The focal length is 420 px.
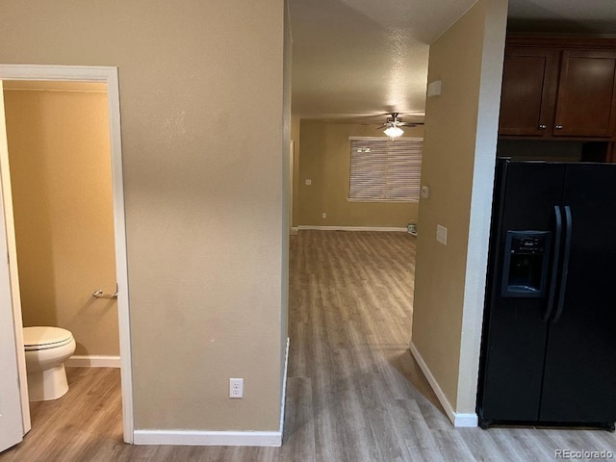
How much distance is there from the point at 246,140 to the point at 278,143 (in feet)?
0.53

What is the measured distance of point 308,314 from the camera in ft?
14.9

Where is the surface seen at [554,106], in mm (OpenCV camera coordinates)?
(1528, -772, 2609)

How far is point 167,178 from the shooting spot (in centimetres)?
218

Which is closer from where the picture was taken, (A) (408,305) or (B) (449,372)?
(B) (449,372)

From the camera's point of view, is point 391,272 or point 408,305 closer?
point 408,305

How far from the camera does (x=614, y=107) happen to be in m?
2.62

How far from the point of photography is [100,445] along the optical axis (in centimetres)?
235

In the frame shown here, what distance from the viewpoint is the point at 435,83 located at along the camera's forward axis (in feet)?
10.1

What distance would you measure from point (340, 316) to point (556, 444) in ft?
7.78

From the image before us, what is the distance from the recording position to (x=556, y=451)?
236 cm

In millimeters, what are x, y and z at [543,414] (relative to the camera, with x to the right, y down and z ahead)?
(1431, 1115, 2562)

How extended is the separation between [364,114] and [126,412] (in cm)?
688

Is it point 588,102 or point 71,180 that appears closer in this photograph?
point 588,102

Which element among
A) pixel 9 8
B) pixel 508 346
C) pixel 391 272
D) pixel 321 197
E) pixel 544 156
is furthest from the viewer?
pixel 321 197

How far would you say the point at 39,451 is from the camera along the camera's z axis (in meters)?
2.29

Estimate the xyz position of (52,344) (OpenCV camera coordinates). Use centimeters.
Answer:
(-164, 73, 271)

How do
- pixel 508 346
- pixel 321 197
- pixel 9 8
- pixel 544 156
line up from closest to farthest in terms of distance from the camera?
pixel 9 8
pixel 508 346
pixel 544 156
pixel 321 197

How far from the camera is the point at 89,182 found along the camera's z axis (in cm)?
310

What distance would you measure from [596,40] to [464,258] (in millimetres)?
1554

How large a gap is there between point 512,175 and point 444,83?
36.9 inches

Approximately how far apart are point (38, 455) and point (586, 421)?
10.4 ft

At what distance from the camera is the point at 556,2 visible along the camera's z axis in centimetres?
238
